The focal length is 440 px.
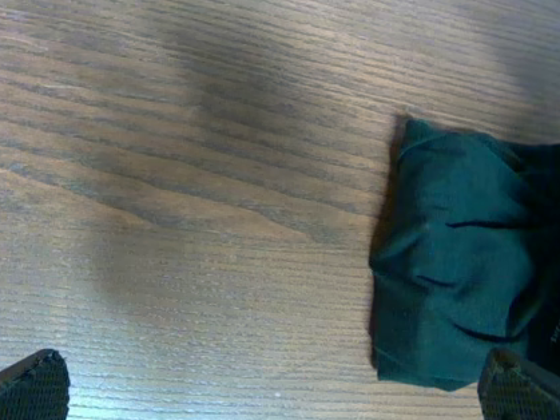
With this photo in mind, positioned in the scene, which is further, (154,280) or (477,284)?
(477,284)

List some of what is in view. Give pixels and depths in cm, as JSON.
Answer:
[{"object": "shirt", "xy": [464, 284], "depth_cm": 24.0}]

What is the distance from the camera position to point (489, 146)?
26.8 centimetres

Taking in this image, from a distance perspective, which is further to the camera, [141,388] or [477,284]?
[477,284]

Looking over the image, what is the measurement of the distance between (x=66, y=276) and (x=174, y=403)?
3.24 inches

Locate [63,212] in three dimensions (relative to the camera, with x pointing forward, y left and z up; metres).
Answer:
(0.214, 0.109, -0.001)

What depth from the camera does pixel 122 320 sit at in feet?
0.695

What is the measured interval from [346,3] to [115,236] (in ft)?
0.670

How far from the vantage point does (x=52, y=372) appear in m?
0.089

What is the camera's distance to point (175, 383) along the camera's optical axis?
0.213 metres

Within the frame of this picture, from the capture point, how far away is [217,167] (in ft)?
0.786

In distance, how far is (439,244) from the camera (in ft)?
0.786

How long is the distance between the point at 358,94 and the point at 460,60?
0.273 ft

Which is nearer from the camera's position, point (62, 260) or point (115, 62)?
point (62, 260)

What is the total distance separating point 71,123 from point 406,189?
0.189m

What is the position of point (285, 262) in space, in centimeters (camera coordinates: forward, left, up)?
(24.0, -0.3, -2.9)

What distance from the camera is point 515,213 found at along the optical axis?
257mm

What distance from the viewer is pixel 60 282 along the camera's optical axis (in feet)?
0.681
